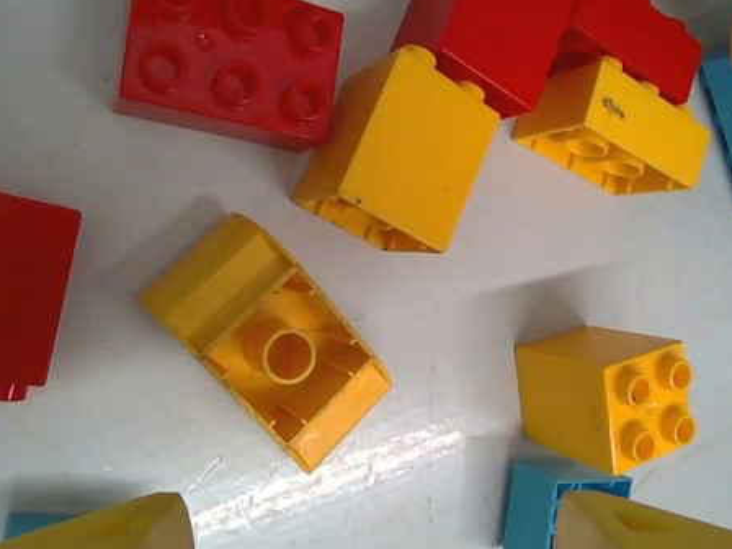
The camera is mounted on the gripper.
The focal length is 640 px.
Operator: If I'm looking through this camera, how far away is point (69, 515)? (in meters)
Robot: 0.150 meters
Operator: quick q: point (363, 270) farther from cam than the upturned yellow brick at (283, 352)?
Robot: yep
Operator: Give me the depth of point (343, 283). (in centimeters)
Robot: 17.9 centimeters
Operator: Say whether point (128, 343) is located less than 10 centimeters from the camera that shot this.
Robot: nope
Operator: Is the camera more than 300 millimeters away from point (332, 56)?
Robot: nope
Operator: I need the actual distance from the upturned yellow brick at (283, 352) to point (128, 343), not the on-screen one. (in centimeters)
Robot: 3.8 centimeters
